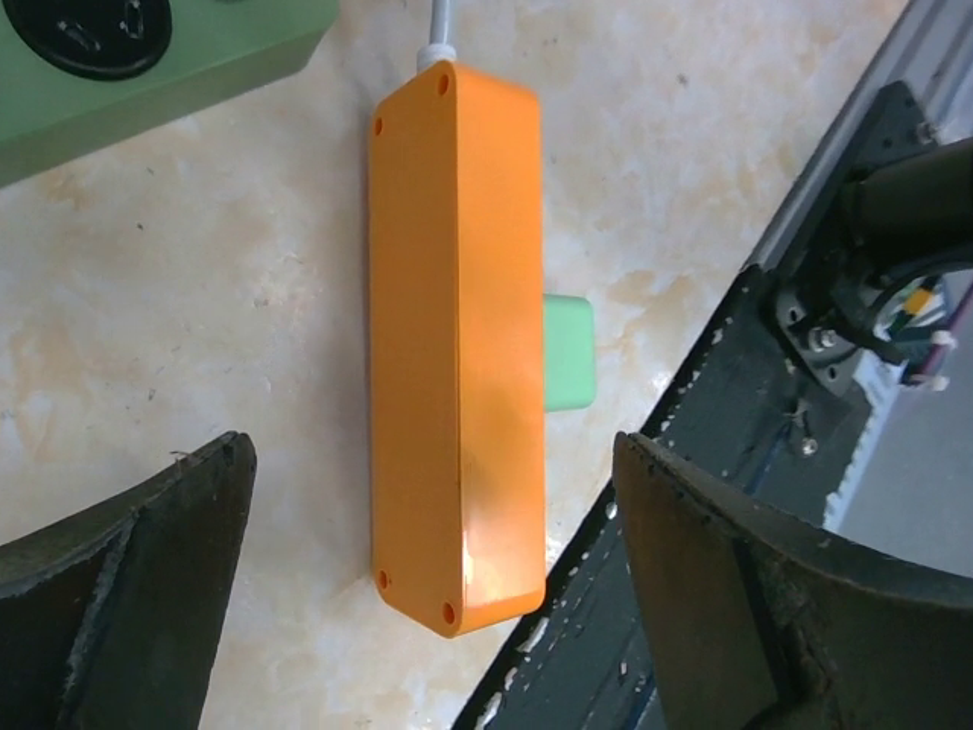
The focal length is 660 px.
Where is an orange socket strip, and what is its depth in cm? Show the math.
Position in the image: (455, 136)
Edge pixels: (453, 64), (459, 633)
Size in the image = sqrt((459 - 453)**2 + (633 - 64)**2) = 569 px
True size ~ 15.2 cm
Distance from the camera = focal length * true size / size in the image = 660 * 15.2 / 569 = 17.6 cm
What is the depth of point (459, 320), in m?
0.174
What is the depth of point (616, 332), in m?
0.273
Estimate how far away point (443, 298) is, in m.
0.179
